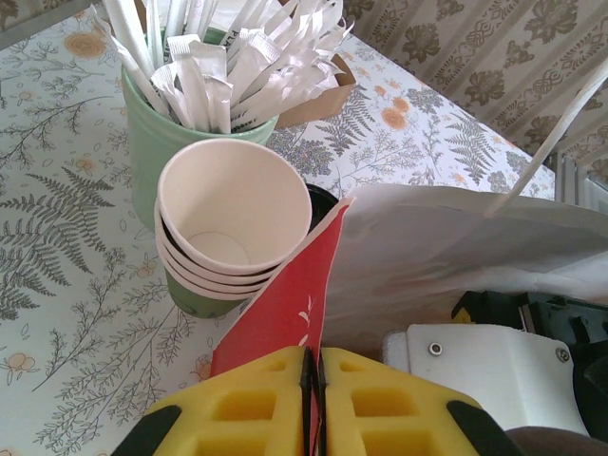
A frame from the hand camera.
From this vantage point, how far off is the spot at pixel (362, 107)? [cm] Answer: roughly 54.5 cm
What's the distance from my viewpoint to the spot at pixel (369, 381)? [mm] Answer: roughly 71 mm
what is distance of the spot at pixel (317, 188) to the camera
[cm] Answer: roughly 40.1 cm
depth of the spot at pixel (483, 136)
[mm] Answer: roughly 625 mm
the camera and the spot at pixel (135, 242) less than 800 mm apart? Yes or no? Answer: yes
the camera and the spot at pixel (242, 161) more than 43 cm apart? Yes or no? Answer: no
